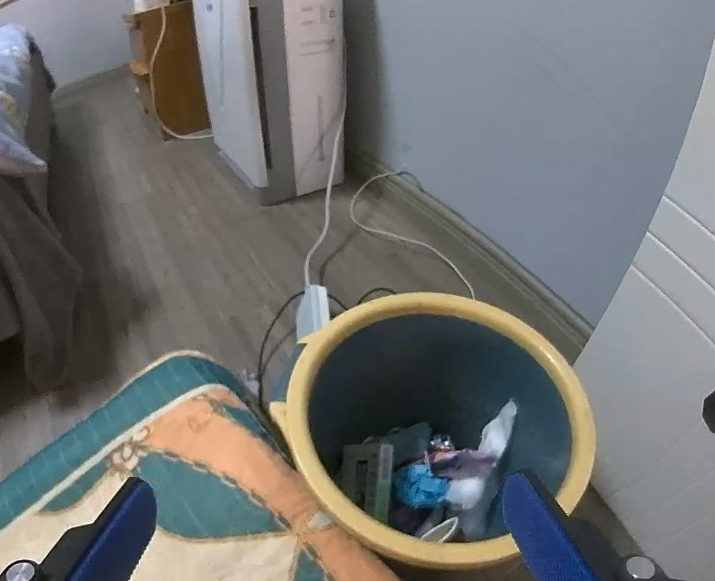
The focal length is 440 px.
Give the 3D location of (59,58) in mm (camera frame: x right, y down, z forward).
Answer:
(-1913, -1655, 2097)

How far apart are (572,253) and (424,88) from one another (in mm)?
426

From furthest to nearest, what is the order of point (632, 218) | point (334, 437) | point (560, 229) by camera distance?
point (560, 229), point (632, 218), point (334, 437)

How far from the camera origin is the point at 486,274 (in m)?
0.84

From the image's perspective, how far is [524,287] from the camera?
767 millimetres

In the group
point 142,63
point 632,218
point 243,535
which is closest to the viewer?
point 243,535

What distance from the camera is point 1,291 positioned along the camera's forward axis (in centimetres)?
50.7

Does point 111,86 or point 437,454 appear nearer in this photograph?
point 437,454

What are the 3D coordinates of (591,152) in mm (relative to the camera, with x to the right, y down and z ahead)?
(342, -214, 552)

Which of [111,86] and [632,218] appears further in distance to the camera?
[111,86]

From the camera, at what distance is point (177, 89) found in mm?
1289

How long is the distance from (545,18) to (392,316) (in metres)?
0.51

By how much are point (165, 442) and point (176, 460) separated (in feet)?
0.07

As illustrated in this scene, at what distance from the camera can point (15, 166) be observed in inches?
20.62

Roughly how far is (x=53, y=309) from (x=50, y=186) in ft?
2.82

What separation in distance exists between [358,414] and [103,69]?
10.057 feet

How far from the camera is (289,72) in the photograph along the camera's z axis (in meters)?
0.84

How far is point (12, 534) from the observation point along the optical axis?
240 millimetres

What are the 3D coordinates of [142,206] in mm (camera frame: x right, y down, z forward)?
(-568, -243, 1053)

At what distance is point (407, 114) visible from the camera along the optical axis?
88.4cm

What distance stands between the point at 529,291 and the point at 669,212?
0.43m

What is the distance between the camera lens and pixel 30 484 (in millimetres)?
274

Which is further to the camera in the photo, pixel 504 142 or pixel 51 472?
pixel 504 142
